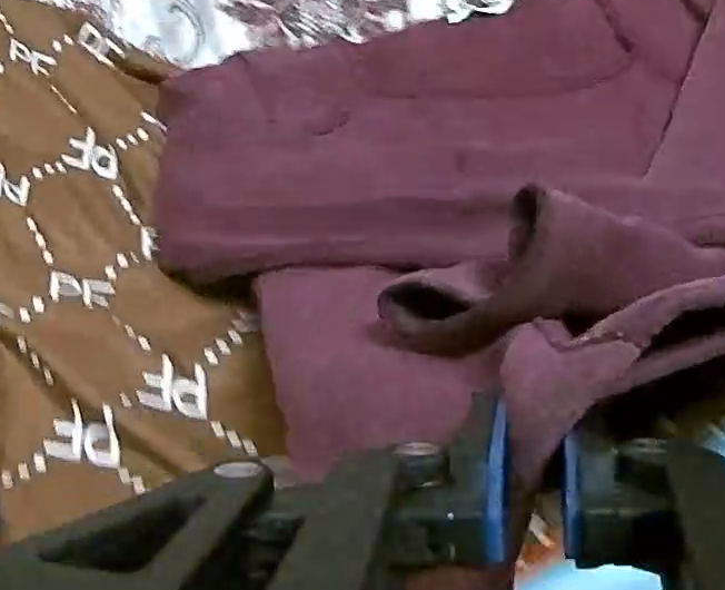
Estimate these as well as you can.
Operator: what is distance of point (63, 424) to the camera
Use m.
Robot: Approximately 0.344 metres.
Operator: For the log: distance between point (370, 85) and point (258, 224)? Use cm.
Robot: Approximately 16.2 centimetres.
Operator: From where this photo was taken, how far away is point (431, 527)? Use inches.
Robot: Approximately 3.8 inches.
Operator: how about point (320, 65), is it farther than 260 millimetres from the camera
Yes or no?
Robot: Yes.
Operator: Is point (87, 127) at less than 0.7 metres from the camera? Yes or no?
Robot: Yes.
